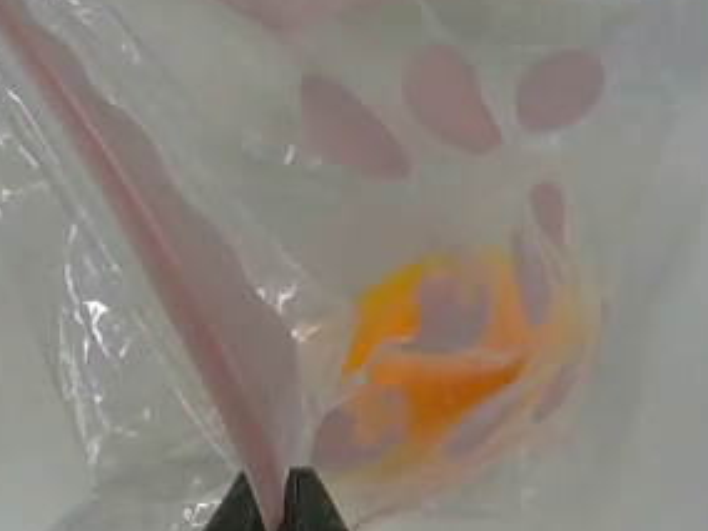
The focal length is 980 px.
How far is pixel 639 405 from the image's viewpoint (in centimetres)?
41.3

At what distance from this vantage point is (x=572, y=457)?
1.340 feet

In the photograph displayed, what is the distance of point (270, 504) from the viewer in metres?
0.123

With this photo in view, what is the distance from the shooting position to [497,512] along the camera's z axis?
40.3 centimetres

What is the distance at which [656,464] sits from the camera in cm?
40.4

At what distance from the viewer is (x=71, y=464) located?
0.429 m
